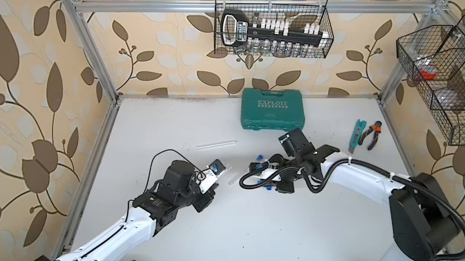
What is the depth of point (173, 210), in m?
0.617
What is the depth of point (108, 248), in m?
0.489
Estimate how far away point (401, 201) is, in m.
0.462
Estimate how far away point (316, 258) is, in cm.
82.5
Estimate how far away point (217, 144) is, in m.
1.069
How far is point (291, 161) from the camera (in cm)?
77.1
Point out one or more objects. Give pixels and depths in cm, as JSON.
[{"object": "teal utility knife", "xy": [360, 125], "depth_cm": 111.7}, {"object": "green plastic tool case", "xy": [288, 114], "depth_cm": 111.0}]
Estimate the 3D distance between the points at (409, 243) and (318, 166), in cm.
22.2
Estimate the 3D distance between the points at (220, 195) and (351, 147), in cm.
51.8
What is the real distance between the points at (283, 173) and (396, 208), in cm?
34.1
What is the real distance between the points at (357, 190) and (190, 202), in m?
0.386
